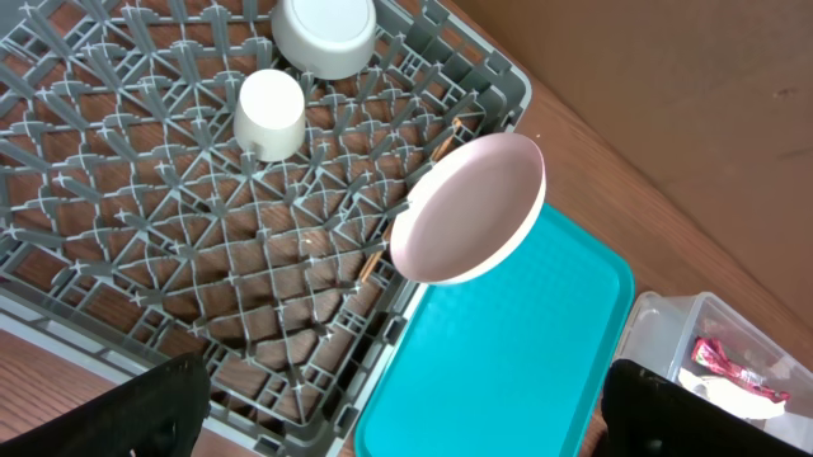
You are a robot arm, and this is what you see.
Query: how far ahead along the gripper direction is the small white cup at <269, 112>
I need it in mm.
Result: Approximately 312 millimeters.
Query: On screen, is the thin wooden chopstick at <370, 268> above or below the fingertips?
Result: Above.
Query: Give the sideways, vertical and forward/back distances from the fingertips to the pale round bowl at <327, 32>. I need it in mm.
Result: Left: 84 millimeters / up: 68 millimeters / forward: 401 millimeters.
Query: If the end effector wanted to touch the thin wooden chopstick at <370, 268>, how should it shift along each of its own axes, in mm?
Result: Left: 45 millimeters / down: 186 millimeters / forward: 350 millimeters.
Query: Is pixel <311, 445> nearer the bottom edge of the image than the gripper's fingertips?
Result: Yes.
